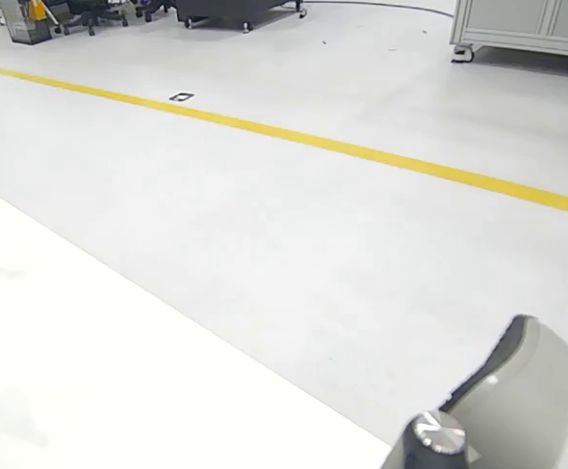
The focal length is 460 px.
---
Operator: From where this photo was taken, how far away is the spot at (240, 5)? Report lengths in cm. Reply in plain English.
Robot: From where the picture was taken, the spot at (240, 5) is about 326 cm away.
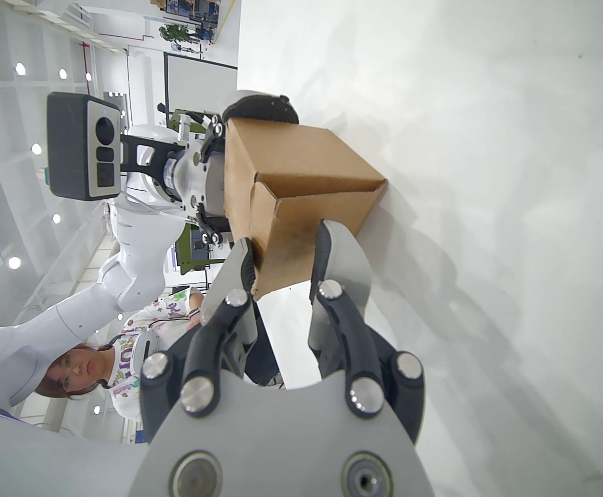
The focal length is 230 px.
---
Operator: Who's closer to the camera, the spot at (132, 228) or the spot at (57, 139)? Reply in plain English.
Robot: Of the spot at (132, 228) and the spot at (57, 139), nearest the camera position is the spot at (57, 139).
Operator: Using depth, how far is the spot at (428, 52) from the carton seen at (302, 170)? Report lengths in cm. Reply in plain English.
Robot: The straight-line distance between the spot at (428, 52) and the carton seen at (302, 170) is 8 cm.
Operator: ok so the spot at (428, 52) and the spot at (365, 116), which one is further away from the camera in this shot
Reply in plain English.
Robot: When the spot at (428, 52) and the spot at (365, 116) are compared by camera distance, the farther is the spot at (365, 116).
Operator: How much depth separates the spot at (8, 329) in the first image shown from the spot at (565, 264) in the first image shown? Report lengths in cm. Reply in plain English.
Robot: Along the optical axis, the spot at (565, 264) in the first image shown is offset behind the spot at (8, 329) in the first image shown by 102 cm.
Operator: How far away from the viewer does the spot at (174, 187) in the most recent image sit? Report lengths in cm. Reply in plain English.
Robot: The spot at (174, 187) in the most recent image appears at a camera distance of 21 cm.
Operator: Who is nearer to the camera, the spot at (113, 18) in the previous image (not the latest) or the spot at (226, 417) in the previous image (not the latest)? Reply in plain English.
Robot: In the comparison between the spot at (113, 18) in the previous image (not the latest) and the spot at (226, 417) in the previous image (not the latest), the closer to the camera is the spot at (226, 417) in the previous image (not the latest).
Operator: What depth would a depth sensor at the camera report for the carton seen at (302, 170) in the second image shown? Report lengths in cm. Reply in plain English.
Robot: Along the camera's viewing axis, the carton seen at (302, 170) in the second image shown is 11 cm out.
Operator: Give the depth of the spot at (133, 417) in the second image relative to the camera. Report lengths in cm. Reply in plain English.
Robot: The spot at (133, 417) in the second image appears at a camera distance of 73 cm.
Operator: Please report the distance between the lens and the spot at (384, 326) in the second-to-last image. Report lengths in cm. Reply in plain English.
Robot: From the lens, the spot at (384, 326) in the second-to-last image is about 125 cm away.
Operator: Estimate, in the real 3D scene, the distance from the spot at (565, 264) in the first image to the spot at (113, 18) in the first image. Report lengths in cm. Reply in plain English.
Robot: Taking depth into account, the spot at (565, 264) in the first image and the spot at (113, 18) in the first image are 385 cm apart.
